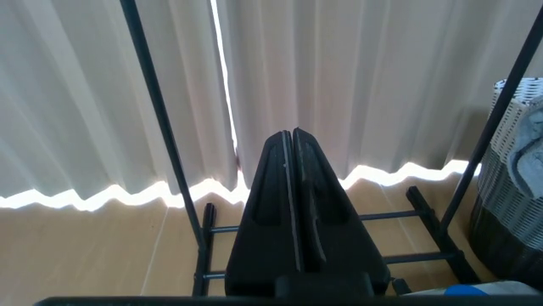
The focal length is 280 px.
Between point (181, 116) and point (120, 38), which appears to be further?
point (181, 116)

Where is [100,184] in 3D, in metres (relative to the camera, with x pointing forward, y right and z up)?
(1.090, -0.658, -0.128)

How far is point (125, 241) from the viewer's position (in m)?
0.943

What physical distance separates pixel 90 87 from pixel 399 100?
0.953 meters

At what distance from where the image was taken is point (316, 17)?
2.494ft

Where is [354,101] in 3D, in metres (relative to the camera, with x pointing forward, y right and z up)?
(0.883, 0.273, 0.158)

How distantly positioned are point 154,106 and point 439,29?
775mm

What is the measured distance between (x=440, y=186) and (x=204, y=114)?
902mm

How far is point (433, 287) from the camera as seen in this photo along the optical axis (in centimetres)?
75.7

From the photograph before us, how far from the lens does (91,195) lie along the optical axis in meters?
1.088

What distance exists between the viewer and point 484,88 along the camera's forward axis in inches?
35.64

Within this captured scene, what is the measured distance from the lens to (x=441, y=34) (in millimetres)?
780

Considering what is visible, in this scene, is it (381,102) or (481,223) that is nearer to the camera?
(481,223)

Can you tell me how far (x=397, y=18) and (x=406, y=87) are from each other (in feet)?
0.705

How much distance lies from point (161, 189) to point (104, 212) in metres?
0.220

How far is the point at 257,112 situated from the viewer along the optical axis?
36.02 inches

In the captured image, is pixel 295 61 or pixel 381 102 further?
pixel 381 102

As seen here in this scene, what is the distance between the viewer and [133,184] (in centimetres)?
107.6

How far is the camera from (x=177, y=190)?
3.470ft

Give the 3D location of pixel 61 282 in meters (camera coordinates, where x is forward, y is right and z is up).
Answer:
(0.844, -0.630, -0.401)

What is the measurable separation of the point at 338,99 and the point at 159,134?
0.594 m
